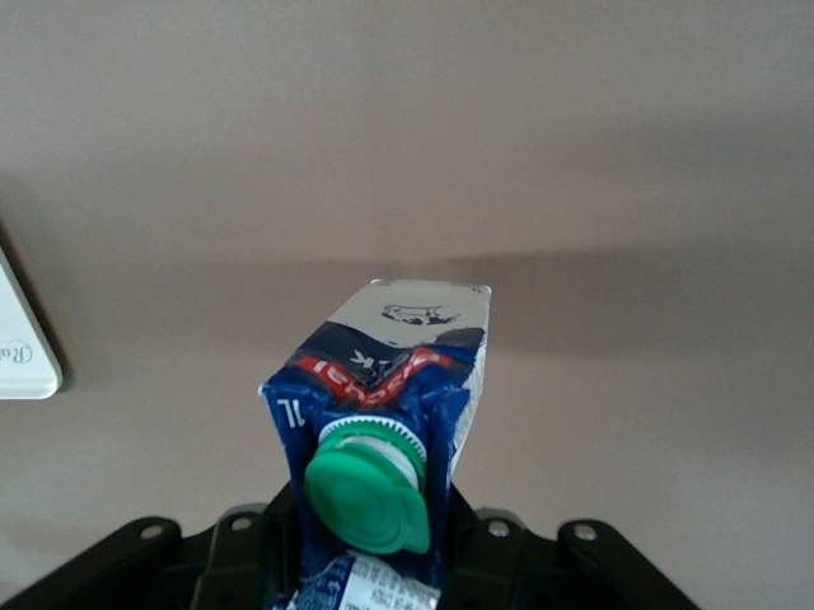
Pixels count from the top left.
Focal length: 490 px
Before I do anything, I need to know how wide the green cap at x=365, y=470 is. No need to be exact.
~30 millimetres
